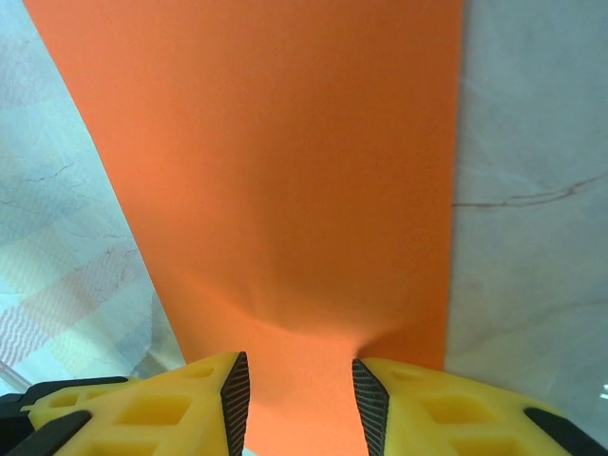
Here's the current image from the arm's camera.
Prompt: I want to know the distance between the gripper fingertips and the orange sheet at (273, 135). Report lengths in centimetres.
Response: 5.8 centimetres

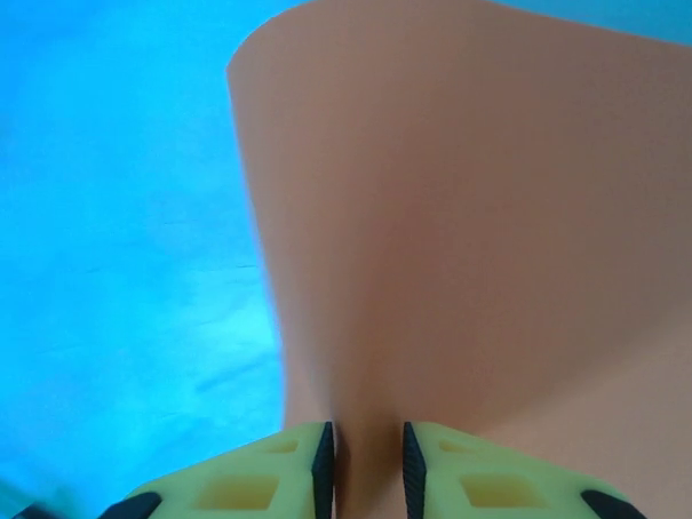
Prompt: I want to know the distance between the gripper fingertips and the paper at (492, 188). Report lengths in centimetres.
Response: 7.4 centimetres

